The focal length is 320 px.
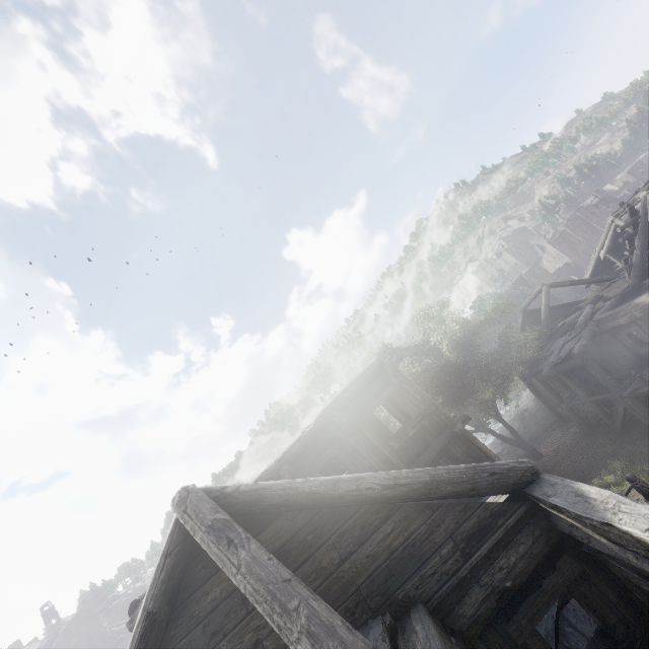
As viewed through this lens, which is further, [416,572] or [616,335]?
[616,335]

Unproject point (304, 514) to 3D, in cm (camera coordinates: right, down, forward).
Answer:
(-30, 289, 493)

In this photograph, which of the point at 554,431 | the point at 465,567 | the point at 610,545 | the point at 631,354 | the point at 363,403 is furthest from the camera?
the point at 554,431

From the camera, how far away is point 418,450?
9.52 m

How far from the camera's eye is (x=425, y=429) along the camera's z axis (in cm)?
970

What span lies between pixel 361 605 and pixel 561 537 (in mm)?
3044

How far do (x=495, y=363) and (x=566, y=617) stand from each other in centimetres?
1768

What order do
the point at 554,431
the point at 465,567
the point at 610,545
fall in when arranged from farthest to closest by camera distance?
the point at 554,431
the point at 465,567
the point at 610,545

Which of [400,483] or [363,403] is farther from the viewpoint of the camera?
[363,403]

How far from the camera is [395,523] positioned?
4.77 metres

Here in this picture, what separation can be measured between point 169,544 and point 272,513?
4.96ft

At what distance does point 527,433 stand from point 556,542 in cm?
2780

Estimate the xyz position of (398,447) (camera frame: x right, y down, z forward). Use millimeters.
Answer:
(2147, 3598, 9477)

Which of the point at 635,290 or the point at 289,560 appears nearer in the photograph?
the point at 289,560

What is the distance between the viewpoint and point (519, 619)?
4.35 metres

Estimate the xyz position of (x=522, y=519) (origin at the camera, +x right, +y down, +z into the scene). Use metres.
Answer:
(2.89, 2.85, 4.74)

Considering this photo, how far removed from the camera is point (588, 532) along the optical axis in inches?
152

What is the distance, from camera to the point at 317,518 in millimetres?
4891

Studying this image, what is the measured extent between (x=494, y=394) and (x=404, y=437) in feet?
56.5

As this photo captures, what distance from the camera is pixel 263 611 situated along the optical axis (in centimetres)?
311

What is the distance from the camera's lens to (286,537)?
4852 mm

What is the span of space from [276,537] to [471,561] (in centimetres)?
279

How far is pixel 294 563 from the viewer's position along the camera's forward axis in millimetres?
4734
